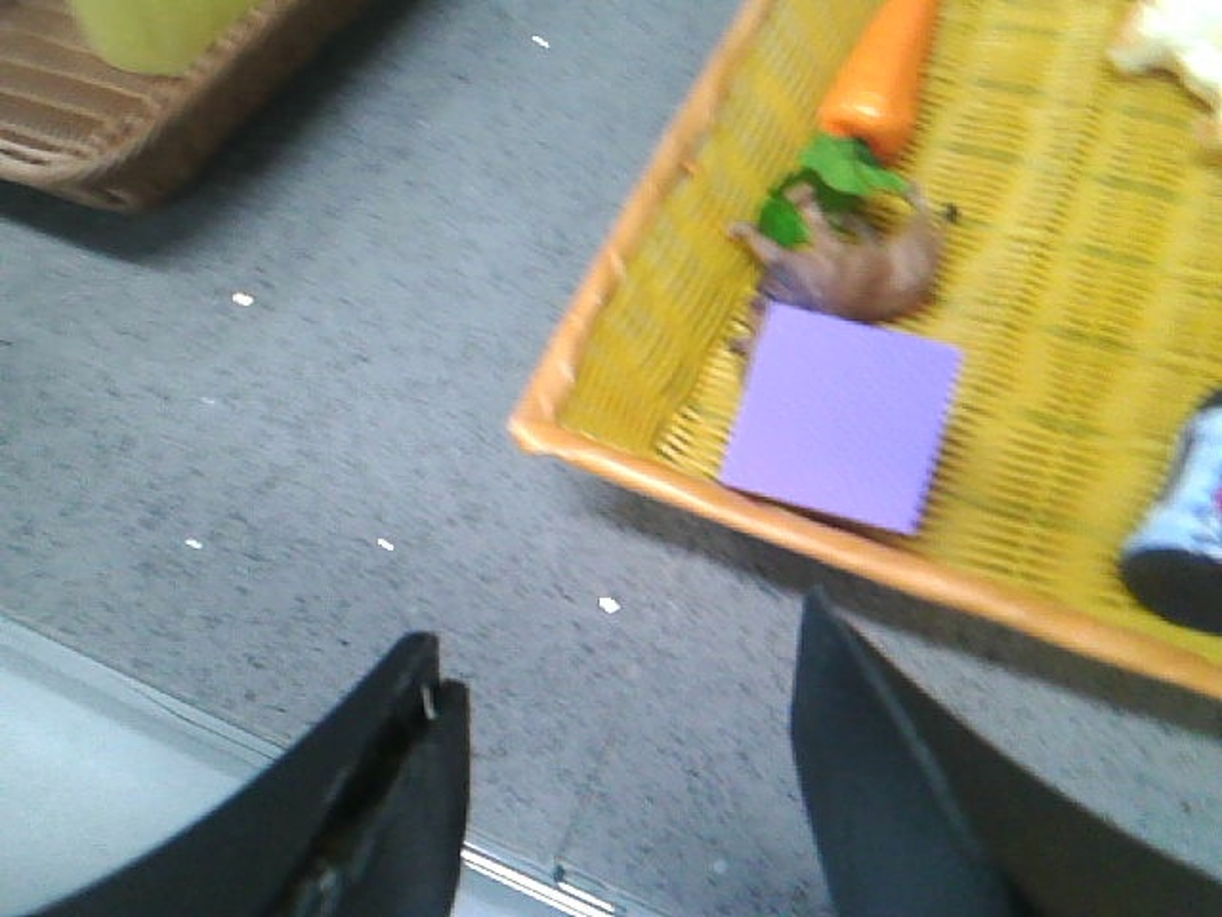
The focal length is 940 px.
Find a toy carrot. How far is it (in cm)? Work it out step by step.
Position in the image: (883, 79)
Edges: (853, 51), (920, 86)
Apparent span = √((920 - 853)² + (86 - 51)²) = 76 px
True span ≈ 3.4 cm
Depth = focal length · true span / apparent span = 940 · 3.4 / 76 = 42.1 cm
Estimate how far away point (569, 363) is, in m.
0.315
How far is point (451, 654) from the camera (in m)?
0.331
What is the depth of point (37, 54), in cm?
50.1
